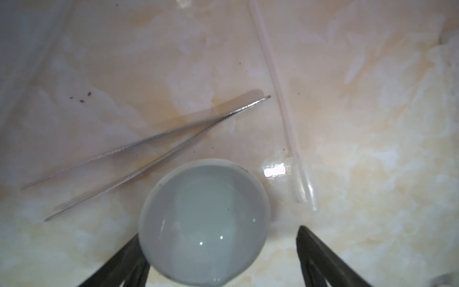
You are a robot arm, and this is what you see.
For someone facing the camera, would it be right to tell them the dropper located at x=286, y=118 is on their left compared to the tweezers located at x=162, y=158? Yes
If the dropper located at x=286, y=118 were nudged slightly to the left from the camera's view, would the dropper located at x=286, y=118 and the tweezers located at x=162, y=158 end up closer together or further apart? Closer together
